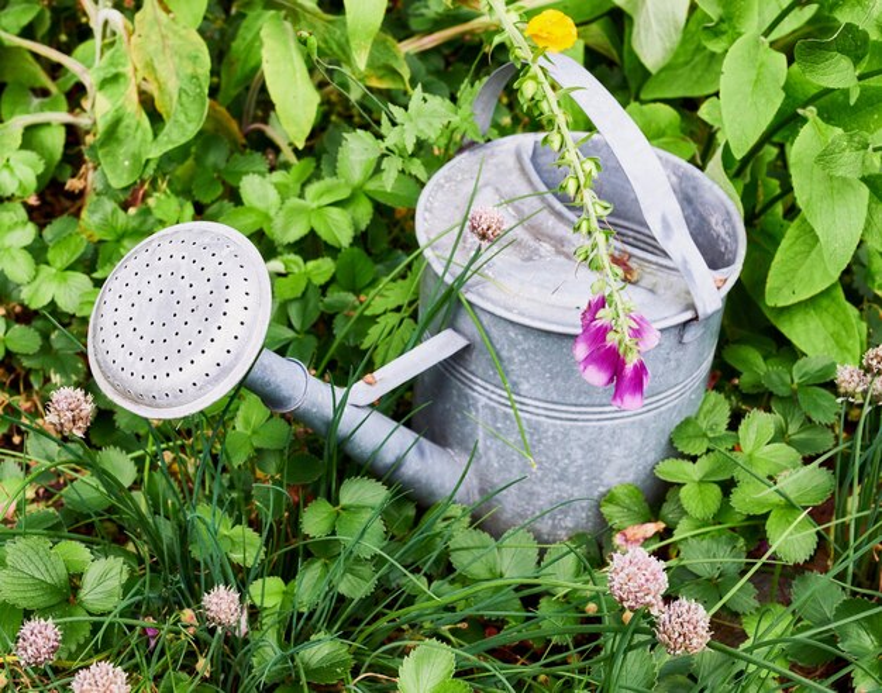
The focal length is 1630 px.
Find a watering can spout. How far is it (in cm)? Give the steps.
Location: (371, 423)
Endpoints: (258, 361), (475, 490)
Size in pixels = sqrt((475 - 258)^2 + (490 - 361)^2) = 252 px
Actual size: about 17.6 cm
Depth = focal length * actual size / size in pixels = 1630 * 17.6 / 252 = 113.8 cm
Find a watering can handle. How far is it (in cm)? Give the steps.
Location: (631, 165)
Endpoints: (510, 64), (722, 306)
Size in pixels = sqrt((722 - 510)^2 + (306 - 64)^2) = 322 px
Actual size: about 21.1 cm
Depth = focal length * actual size / size in pixels = 1630 * 21.1 / 322 = 106.8 cm
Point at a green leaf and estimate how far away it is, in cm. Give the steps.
Location: (824, 190)
Endpoints: (809, 117), (847, 261)
Size in pixels = sqrt((847 - 809)^2 + (261 - 117)^2) = 149 px
Actual size: about 11.1 cm
Depth = focal length * actual size / size in pixels = 1630 * 11.1 / 149 = 121.4 cm
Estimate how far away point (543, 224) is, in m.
1.203
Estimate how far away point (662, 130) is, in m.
1.389
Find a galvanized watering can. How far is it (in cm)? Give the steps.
Location: (506, 321)
Endpoints: (95, 366), (720, 299)
Size in pixels = sqrt((720 - 95)^2 + (366 - 299)^2) = 629 px
Actual size: about 44.3 cm
Depth = focal length * actual size / size in pixels = 1630 * 44.3 / 629 = 114.8 cm
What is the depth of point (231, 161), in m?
1.423
